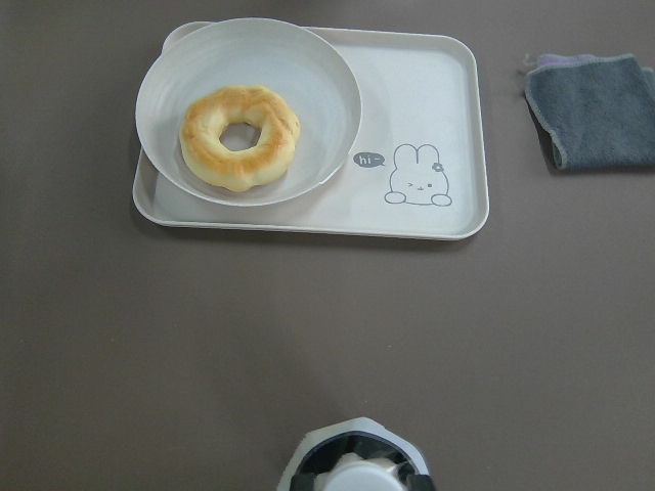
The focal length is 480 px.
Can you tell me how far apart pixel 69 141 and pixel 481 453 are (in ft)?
1.427

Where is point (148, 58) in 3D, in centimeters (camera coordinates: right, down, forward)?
(-17.6, -18.7, 46.9)

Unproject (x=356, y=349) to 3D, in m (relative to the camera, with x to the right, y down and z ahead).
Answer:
(0.023, 0.079, 0.374)

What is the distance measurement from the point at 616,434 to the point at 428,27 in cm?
41.4

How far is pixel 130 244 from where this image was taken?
15.65 inches

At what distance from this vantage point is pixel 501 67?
1.584 ft

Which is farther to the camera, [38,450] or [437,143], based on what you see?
[437,143]

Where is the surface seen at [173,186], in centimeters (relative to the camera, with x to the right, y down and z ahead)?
(-13.5, -5.4, 41.7)

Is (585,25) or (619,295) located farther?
(585,25)

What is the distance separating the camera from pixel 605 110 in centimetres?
45.8

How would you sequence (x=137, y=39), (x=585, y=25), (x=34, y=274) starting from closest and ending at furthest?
1. (x=34, y=274)
2. (x=137, y=39)
3. (x=585, y=25)

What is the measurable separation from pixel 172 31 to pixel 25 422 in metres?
0.379

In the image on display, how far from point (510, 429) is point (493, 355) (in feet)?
0.180

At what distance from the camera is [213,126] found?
0.411m

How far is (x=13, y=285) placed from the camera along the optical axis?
38.1 centimetres

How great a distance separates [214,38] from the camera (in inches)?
18.03

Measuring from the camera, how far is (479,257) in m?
0.407

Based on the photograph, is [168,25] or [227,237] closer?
[227,237]

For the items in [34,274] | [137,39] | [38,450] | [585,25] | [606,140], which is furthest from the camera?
[585,25]

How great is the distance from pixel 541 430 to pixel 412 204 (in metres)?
0.206

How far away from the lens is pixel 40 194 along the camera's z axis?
411 millimetres

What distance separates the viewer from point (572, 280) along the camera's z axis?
1.321 ft

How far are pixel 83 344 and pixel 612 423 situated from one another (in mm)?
410
